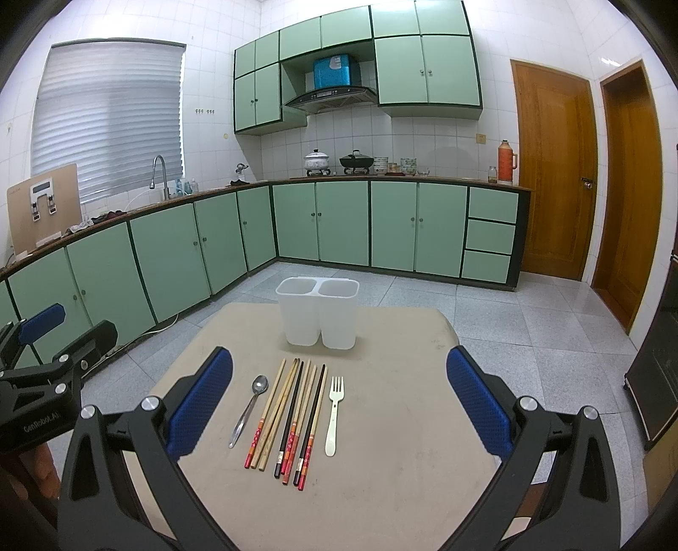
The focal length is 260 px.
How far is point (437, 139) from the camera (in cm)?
197.2
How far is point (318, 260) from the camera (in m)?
2.33
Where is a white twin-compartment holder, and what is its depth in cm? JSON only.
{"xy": [314, 304], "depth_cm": 47.4}
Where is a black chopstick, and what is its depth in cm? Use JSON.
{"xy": [286, 433], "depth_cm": 32.0}
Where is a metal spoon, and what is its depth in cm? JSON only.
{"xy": [259, 385], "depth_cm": 40.8}
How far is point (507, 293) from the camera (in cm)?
169.9
